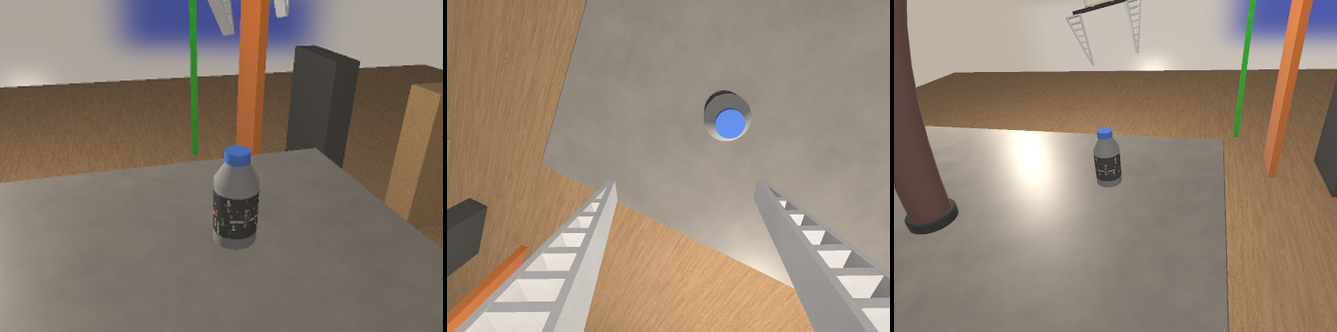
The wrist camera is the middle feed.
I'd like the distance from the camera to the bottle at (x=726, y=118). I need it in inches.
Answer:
9.8
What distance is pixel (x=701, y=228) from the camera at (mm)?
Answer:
436
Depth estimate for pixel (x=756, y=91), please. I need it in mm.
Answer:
345
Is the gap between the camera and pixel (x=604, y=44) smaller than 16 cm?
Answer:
No.
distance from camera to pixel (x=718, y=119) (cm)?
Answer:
25.0
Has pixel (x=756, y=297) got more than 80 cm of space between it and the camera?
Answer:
Yes.
